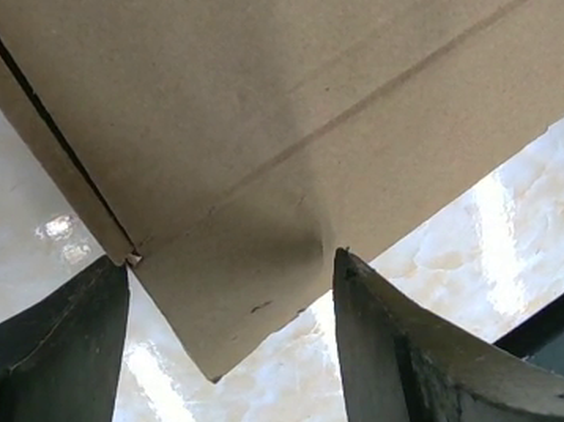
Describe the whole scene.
A piece of brown cardboard with creases and a dark slit lies over a shiny, pale marbled surface. Two dark gripper fingers reach in from the bottom of the photo, near a corner of the cardboard. Bright reflections show on the surface around it.
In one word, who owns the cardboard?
Unknown
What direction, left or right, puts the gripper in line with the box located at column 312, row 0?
Right.
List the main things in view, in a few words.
Brown cardboard, dark gripper fingers, shiny marbled surface
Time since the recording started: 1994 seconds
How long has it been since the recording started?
1994 seconds
